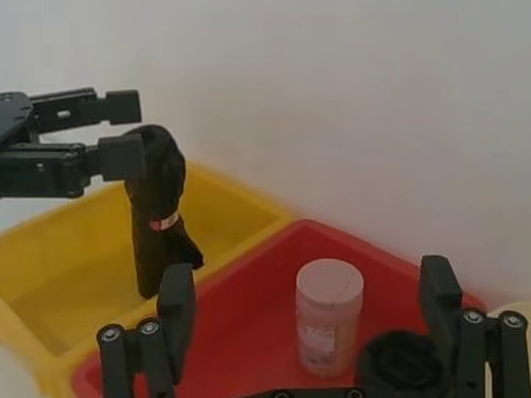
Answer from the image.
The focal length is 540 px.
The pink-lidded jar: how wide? 44mm
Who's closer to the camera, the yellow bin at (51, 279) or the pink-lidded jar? The pink-lidded jar
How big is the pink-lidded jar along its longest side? 89mm
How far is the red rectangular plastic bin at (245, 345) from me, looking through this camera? 437mm
